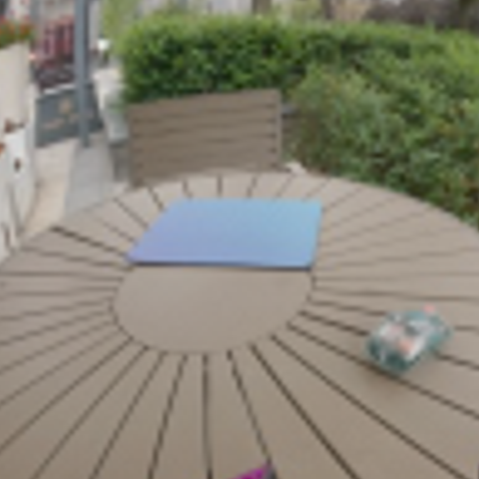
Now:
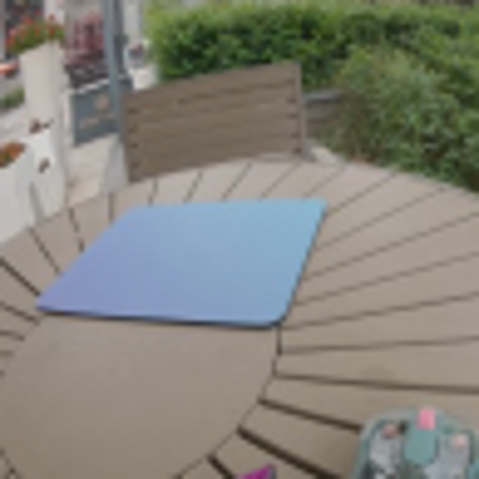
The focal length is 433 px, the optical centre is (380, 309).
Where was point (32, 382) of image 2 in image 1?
[142, 302]
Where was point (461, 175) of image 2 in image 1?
[406, 187]
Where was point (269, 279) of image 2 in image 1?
[297, 245]
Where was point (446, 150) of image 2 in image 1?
[393, 165]
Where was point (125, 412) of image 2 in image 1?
[226, 310]
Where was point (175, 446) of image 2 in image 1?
[264, 323]
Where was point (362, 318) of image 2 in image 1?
[357, 266]
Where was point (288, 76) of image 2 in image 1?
[270, 101]
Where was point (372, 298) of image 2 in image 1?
[361, 257]
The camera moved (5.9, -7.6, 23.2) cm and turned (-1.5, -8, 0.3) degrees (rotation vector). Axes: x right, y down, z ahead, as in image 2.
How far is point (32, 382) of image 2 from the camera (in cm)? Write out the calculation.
In image 1: (142, 302)
Lens distortion: too large to triangulate
Estimated depth: about 24.5 cm
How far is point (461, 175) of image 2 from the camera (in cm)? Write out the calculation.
In image 1: (406, 187)
Lens distortion: too large to triangulate
Estimated depth: about 217.5 cm
